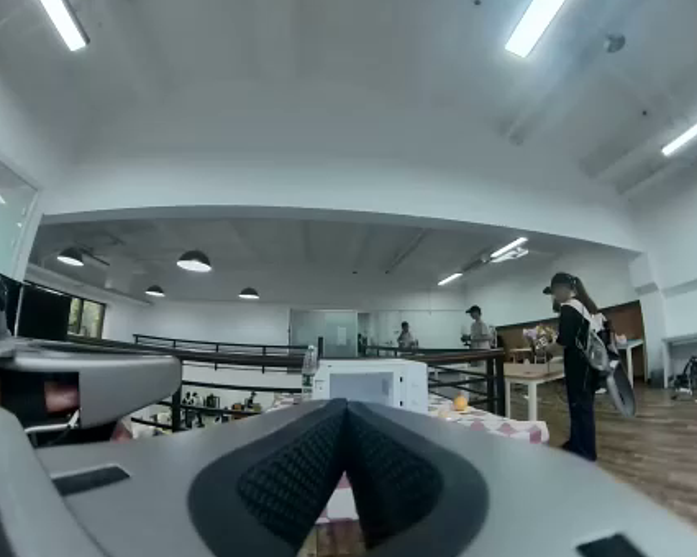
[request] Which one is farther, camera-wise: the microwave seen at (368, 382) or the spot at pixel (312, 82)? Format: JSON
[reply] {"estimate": "spot at pixel (312, 82)"}
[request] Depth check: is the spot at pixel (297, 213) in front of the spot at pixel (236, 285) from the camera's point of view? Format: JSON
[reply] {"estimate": true}
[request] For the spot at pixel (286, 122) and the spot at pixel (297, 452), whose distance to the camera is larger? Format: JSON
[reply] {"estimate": "spot at pixel (286, 122)"}
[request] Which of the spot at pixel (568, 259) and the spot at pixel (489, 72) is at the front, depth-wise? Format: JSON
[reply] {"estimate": "spot at pixel (489, 72)"}
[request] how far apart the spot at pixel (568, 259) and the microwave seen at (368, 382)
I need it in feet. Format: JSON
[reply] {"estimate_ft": 16.7}
